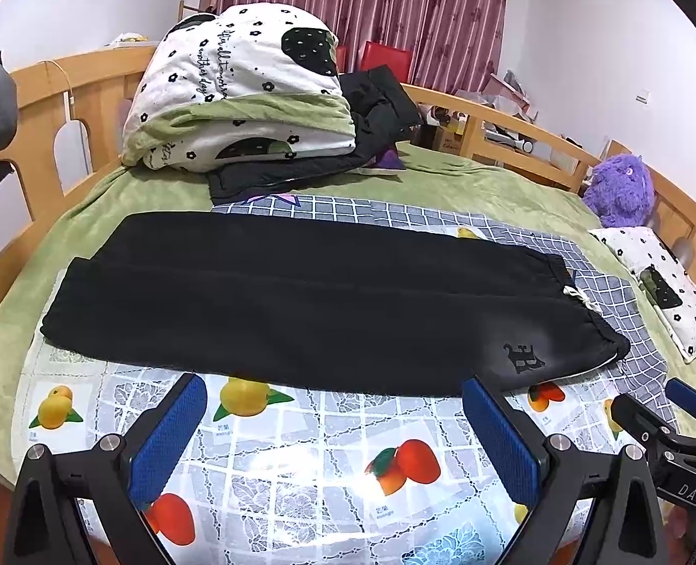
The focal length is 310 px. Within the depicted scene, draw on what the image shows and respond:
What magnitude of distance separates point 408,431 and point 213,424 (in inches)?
7.91

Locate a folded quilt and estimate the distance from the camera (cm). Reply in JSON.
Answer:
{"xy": [240, 91], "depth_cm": 56.1}

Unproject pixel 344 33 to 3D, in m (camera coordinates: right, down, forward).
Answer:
(-0.002, -1.818, 1.708)

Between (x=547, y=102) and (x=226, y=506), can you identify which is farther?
(x=547, y=102)

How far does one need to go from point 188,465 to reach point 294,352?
6.82 inches

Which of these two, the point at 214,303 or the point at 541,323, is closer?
the point at 214,303

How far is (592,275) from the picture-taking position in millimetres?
580

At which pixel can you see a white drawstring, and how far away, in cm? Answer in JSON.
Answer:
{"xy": [580, 296], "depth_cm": 50.5}

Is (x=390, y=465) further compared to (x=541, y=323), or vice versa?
(x=541, y=323)

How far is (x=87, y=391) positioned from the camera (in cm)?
24.3

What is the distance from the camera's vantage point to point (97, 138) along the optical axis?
0.541m

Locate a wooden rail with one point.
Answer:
[90,96]

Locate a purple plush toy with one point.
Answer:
(621, 189)

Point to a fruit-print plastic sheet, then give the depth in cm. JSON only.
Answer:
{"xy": [320, 447], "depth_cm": 27.0}

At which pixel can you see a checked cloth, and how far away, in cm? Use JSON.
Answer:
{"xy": [531, 236], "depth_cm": 71.6}

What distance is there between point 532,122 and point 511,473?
8.194 feet

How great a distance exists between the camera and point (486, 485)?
9.84 inches

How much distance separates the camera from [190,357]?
312 millimetres

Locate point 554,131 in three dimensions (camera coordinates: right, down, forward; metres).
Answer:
(1.439, -1.050, 1.596)

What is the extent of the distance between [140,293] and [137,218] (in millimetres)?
235

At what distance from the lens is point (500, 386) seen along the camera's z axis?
1.127 feet

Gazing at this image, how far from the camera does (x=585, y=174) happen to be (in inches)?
44.10

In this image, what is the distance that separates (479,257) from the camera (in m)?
0.565
